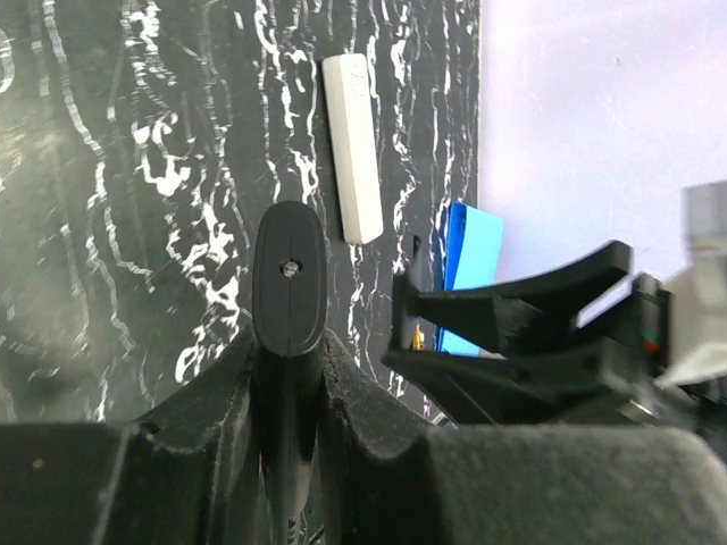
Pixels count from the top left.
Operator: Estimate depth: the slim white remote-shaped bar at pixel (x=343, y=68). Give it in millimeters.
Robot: About 370 millimeters.
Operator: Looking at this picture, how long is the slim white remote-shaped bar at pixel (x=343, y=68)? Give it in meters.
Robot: Roughly 0.147 meters.
